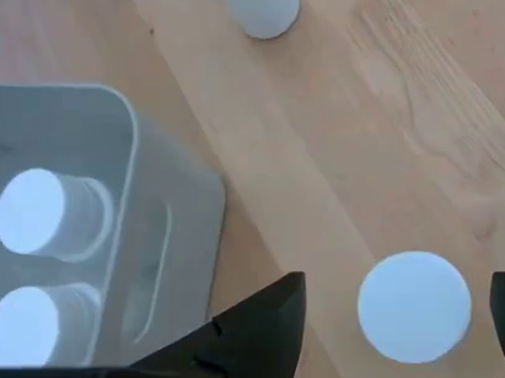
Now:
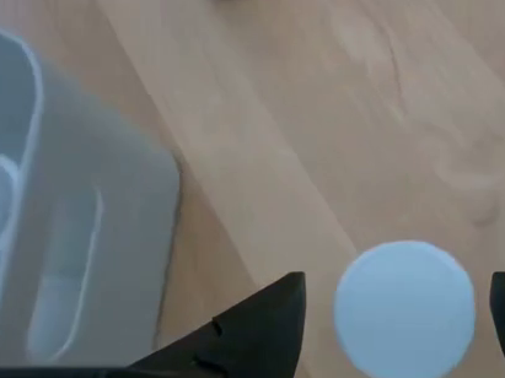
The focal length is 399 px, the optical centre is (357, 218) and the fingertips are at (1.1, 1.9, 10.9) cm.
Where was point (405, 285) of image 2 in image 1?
[416, 287]
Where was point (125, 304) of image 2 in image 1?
[185, 296]
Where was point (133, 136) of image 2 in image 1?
[193, 160]
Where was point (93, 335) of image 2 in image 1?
[164, 320]
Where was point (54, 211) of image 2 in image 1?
[142, 224]
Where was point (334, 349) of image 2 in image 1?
[357, 338]
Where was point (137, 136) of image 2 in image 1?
[195, 160]
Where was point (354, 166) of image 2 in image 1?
[372, 186]
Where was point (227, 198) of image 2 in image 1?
[264, 209]
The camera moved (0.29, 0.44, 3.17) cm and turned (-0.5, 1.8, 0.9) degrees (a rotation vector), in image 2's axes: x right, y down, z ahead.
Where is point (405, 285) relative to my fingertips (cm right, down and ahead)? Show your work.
Same point in image 1: (416, 287)
Lens distortion: small
Corrected for the turn = (416, 287) rotated by (0.5, -1.8, -0.9) degrees = (404, 282)
Parallax in y = 282 - 285 = -3 px, too small to triangulate
Estimated depth ≈ 11.5 cm
Right of the camera = (x - centre x) × depth / focal length = (405 - 357) × 11.5 / 399 = 1.4 cm
Down from the camera = (y - centre y) × depth / focal length = (285 - 218) × 11.5 / 399 = 1.9 cm
Offset = (right, down, depth) - fingertips = (1.4, 1.9, 11.5) - (1.1, 1.9, 10.9) = (0.3, 0.0, 0.6) cm
Between the fingers? maybe
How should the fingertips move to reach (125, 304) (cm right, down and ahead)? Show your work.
Same point in image 1: (185, 296)
Lens distortion: small
Corrected for the turn = (185, 296) rotated by (0.5, -1.8, -0.9) degrees = (171, 296)
Parallax in x = 171 - 125 = 46 px
Pixels from centre = 171 - 357 = -186 px
Depth = (focal length × move right - pixels from centre × move ahead) / parallax = (399 × 0.29 - (-186) × 3.17) / 46 = (115.71 - (-589.62)) / 46 = 705.33 / 46 = 15.3 cm
Right of the camera = (x - centre x) × depth / focal length = (125 - 357) × 15.3 / 399 = -8.9 cm
Down from the camera = (y - centre y) × depth / focal length = (304 - 218) × 15.3 / 399 = 3.3 cm
Offset = (right, down, depth) - fingertips = (-8.9, 3.3, 15.3) - (1.1, 1.9, 10.9) = (-10.0, 1.4, 4.4) cm
Between the fingers? no
